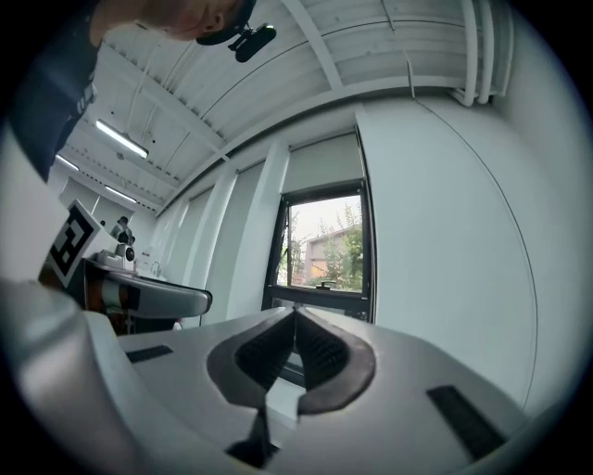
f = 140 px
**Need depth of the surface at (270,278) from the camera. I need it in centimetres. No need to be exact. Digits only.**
105

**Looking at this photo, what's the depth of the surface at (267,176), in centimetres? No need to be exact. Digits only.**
110

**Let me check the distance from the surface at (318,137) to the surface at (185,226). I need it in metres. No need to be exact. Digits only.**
2.80

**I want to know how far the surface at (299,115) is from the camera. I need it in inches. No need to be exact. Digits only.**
50

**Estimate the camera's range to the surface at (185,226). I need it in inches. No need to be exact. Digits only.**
92

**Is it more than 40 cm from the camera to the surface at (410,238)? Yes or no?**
Yes.

